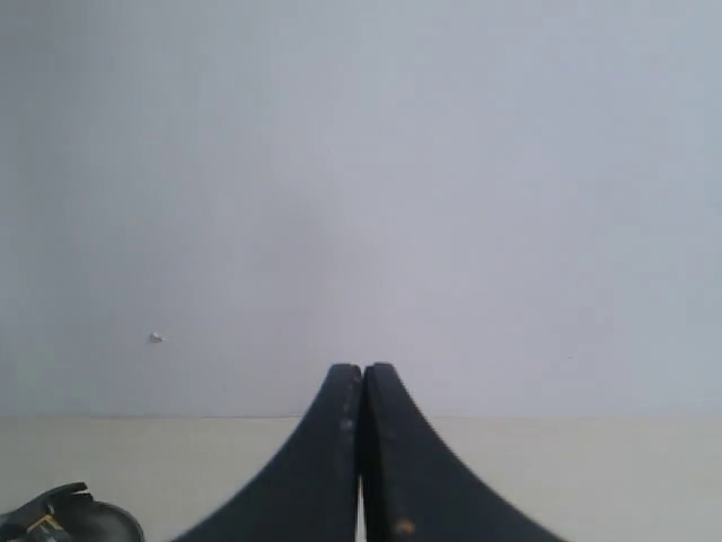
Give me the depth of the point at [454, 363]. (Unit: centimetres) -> 70.3 cm.
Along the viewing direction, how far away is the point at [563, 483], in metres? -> 0.576 m.
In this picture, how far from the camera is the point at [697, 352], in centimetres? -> 64.4 cm.
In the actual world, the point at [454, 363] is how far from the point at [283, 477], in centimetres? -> 65.2 cm.
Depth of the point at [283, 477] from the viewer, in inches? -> 2.9 in.
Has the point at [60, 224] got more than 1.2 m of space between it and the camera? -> Nope.
